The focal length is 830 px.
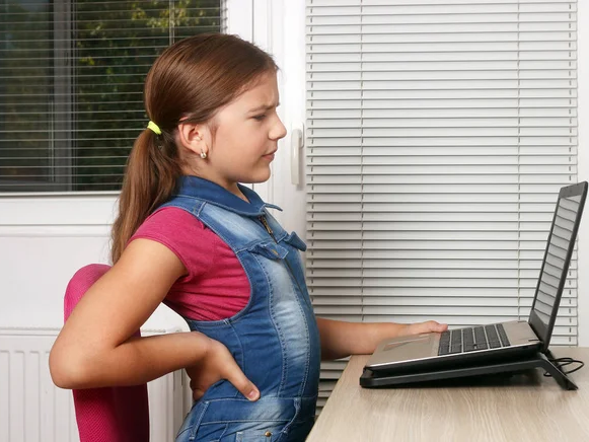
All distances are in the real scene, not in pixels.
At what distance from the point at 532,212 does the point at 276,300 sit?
1.14m

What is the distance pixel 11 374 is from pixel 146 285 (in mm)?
1165

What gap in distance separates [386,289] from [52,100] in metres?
1.08

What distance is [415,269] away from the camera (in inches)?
85.6

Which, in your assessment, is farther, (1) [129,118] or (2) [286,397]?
(1) [129,118]

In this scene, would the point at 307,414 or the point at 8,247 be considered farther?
the point at 8,247

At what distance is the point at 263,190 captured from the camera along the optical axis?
2.24m

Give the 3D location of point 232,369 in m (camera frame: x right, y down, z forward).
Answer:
(-0.09, 0.20, 1.14)

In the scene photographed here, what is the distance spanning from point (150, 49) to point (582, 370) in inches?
59.9

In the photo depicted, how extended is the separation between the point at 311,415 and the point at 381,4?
1.26 metres

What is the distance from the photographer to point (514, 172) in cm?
215

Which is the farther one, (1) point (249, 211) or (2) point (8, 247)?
(2) point (8, 247)

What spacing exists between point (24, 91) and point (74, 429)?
96cm

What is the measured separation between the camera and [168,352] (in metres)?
1.10

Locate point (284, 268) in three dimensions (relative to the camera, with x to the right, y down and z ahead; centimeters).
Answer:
(-2, 7, 125)

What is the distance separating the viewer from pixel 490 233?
216cm

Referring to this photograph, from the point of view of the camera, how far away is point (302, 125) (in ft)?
7.26

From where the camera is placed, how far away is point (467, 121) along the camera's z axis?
216 centimetres

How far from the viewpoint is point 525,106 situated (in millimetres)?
2141

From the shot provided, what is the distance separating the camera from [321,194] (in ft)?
7.21

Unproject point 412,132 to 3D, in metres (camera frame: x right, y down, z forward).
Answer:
(0.31, -0.23, 2.17)
